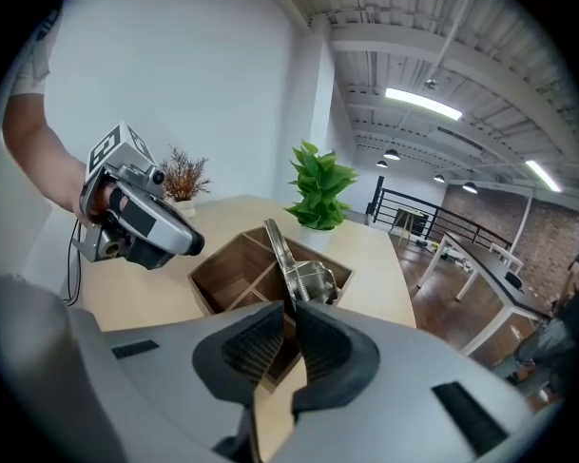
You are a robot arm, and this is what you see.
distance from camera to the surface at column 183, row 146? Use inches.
about 22 in
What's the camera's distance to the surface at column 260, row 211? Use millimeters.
about 740 mm
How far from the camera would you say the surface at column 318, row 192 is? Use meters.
about 0.33 m
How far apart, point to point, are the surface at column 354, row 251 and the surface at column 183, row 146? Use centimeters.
about 92 cm
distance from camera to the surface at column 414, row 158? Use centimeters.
about 383 cm
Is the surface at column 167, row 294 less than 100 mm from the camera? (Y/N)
N
